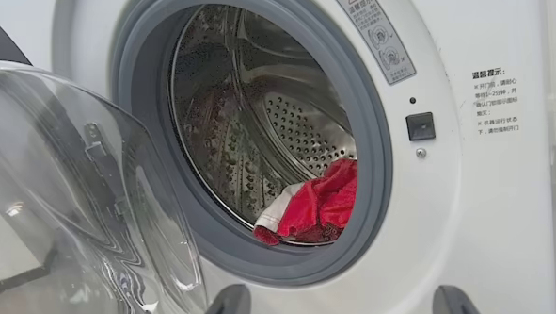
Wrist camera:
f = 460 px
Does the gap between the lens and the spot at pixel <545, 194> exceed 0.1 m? yes
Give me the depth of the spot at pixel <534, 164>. 0.307 m
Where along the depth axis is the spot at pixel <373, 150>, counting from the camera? 0.385 m
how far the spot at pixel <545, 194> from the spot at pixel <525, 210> 0.018 m
